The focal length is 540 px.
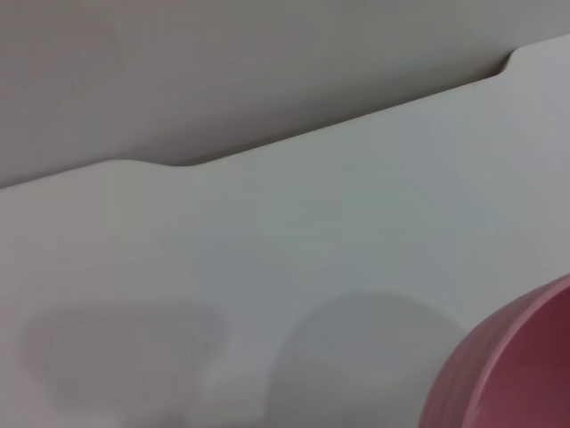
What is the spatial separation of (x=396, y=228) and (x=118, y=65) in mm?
201

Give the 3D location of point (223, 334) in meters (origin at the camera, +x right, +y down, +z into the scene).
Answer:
(-0.031, 0.066, 0.302)

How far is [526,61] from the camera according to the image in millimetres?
499

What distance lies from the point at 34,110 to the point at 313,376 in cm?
20.7

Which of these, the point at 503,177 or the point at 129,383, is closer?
the point at 129,383

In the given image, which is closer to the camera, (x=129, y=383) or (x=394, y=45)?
(x=129, y=383)

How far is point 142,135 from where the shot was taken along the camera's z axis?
355 millimetres

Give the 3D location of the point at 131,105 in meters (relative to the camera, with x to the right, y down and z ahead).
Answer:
(-0.088, -0.066, 0.324)

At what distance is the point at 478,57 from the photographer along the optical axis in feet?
1.573

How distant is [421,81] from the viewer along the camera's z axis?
1.537ft

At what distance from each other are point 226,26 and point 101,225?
13.8 centimetres

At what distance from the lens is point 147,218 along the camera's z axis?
0.336 meters

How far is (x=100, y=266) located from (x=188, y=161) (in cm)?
11.8

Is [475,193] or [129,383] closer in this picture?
[129,383]

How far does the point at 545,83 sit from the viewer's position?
486 millimetres

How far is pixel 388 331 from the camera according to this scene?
1.053 feet

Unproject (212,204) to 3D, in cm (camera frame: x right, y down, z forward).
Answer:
(-4.3, -0.8, 35.0)

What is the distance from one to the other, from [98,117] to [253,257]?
0.405 ft

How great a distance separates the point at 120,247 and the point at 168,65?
10.9 centimetres

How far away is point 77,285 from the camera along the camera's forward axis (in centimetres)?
30.3

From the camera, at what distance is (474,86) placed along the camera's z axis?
1.530ft
